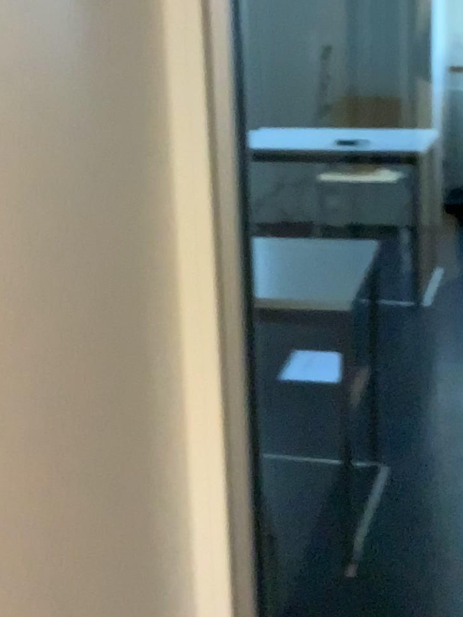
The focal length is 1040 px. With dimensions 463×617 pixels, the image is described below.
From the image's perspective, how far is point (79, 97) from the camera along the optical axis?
130 centimetres

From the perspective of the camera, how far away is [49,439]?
4.21 feet

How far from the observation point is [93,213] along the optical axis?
1.37 meters

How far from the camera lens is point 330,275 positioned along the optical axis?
9.99ft

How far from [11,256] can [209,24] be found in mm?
601

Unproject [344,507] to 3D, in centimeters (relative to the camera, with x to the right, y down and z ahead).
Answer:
(33, 58, 313)

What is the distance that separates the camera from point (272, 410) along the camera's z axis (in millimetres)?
3734

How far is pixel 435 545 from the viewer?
2903mm

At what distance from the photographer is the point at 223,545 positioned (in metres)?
1.87

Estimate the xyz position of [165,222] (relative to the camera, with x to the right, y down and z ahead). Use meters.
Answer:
(-0.10, -0.14, 1.63)

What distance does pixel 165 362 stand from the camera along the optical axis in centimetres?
169

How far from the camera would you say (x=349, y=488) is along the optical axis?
127 inches

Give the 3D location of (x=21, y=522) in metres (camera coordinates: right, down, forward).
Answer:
(-0.24, 0.24, 1.22)
